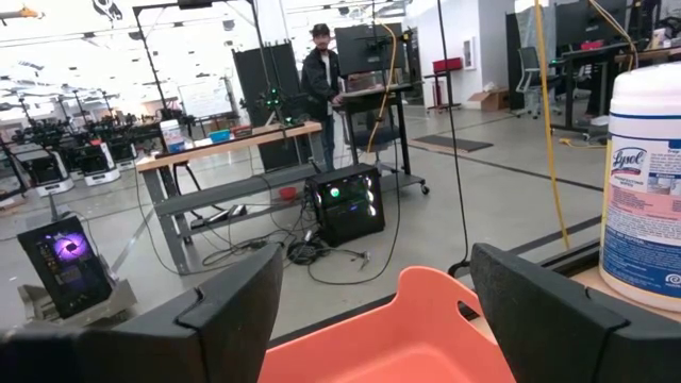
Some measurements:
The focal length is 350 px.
* **the spot at pixel (450, 169) depth estimate:** 2.98 meters.
* **the spot at pixel (416, 314) z distance from camera:** 0.31 meters.
* **depth at the spot at pixel (600, 278):** 0.33 meters.
* **the spot at pixel (45, 53) camera depth:** 3.81 meters.
* **the spot at pixel (442, 159) distance from lens:** 3.33 meters.
* **real distance the spot at pixel (223, 254) to the spot at pixel (442, 159):** 2.20 meters.
